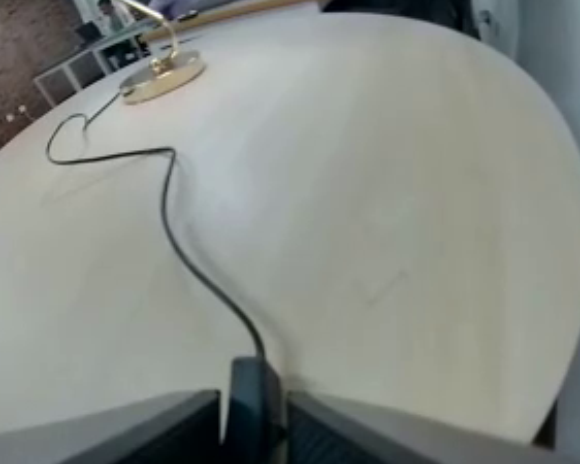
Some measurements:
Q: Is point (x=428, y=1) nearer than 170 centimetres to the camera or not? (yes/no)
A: Yes
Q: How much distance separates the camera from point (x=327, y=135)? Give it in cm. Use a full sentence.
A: The estimated depth of point (x=327, y=135) from the camera is 25.5 centimetres.
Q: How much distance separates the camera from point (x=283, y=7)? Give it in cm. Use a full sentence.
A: Point (x=283, y=7) appears at a camera distance of 91.1 centimetres.
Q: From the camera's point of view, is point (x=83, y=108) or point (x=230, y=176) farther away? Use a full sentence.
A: Comparing point (x=230, y=176) with point (x=83, y=108), the object at greater depth is point (x=83, y=108).
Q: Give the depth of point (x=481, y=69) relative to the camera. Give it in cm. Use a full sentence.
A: From the lens, point (x=481, y=69) is about 29.8 centimetres away.
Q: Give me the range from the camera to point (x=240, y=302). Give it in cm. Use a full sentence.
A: The camera's distance to point (x=240, y=302) comes out to 16.0 centimetres.
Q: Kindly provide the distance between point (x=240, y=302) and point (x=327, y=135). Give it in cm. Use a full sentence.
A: A string stretched from point (x=240, y=302) to point (x=327, y=135) would measure 16.1 centimetres.
